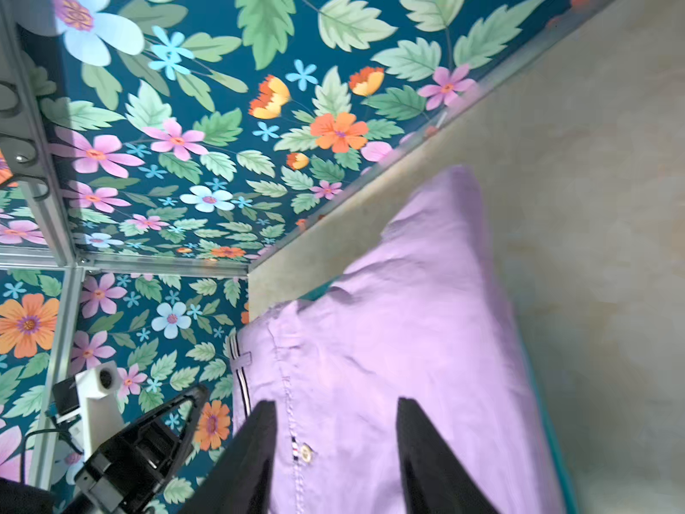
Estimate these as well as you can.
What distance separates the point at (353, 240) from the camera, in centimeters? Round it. About 44 centimeters from the camera.
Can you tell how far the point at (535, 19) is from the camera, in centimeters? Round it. I'd estimate 26 centimeters.
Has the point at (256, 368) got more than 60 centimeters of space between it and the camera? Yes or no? no
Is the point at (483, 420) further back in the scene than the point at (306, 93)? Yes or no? no
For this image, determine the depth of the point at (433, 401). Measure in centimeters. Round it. It's about 18 centimeters away.
